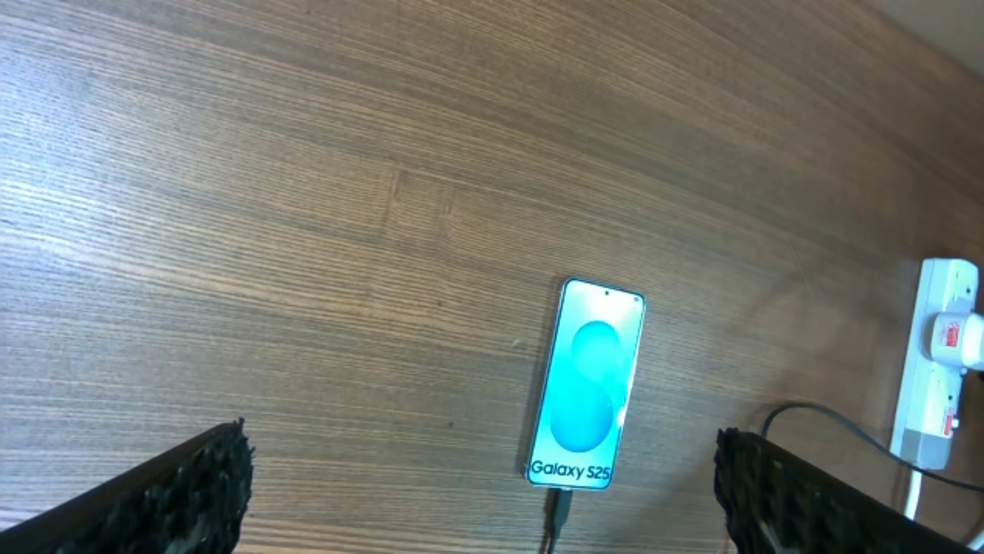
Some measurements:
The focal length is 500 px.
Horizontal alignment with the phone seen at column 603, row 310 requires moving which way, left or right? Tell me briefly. Right, that's it.
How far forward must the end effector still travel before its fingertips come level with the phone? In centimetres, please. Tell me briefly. Close to 24.3 cm.
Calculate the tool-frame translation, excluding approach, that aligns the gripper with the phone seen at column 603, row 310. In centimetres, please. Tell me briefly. It's 8.0 cm right and 10.7 cm down.
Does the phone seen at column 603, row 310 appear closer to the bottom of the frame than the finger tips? No.
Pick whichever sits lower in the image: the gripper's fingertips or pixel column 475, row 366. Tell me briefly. In the image, the gripper's fingertips appear lower than pixel column 475, row 366.
